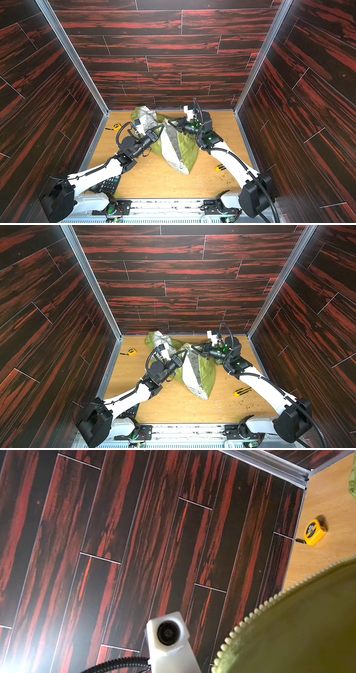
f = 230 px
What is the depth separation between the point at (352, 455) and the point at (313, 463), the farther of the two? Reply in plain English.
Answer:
In this image, the point at (313, 463) is behind the point at (352, 455) by roughly 16.6 cm.
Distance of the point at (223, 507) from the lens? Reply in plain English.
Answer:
The point at (223, 507) lies at roughly 73.6 cm from the camera.
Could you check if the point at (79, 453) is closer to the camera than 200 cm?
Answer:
Yes
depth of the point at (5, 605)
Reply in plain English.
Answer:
The point at (5, 605) lies at roughly 68.7 cm from the camera.
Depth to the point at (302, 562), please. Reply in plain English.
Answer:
From the viewpoint of this photo, the point at (302, 562) is 60.2 cm away.
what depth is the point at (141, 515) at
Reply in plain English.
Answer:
The z-distance from the camera to the point at (141, 515) is 71.6 cm.
